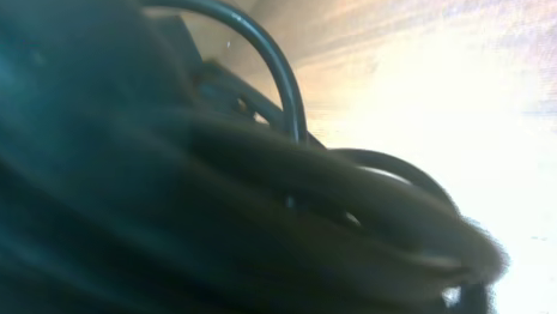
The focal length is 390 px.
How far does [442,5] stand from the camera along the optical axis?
1.104ft

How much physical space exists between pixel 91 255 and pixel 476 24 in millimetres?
313

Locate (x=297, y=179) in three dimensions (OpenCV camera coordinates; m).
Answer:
(0.004, 0.005, 0.081)

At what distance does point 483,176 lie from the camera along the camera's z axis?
221 millimetres

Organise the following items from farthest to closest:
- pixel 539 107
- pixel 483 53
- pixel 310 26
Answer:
pixel 310 26
pixel 483 53
pixel 539 107

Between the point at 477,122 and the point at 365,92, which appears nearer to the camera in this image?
the point at 477,122

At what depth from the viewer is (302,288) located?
0.244 ft

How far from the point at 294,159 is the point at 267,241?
0.058 ft

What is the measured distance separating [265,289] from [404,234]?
0.117ft

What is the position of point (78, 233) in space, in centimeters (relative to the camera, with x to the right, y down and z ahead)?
(-3.2, 1.2, 6.0)

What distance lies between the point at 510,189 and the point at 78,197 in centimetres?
21.1

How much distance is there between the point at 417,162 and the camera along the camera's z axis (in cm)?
26.1

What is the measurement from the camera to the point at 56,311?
2.35 inches

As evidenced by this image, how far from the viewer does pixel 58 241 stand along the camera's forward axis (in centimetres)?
5.9

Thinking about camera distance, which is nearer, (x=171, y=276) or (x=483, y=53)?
(x=171, y=276)

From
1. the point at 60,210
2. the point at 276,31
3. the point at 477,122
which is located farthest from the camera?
the point at 276,31

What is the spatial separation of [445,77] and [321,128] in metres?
0.120

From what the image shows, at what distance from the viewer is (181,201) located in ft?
0.220

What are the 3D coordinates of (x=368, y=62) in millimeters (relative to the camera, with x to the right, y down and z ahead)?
(85, -89, 375)

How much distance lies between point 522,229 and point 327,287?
0.157 m

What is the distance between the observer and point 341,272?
7.8 centimetres

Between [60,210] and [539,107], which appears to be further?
[539,107]

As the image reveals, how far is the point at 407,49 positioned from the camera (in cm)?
33.9
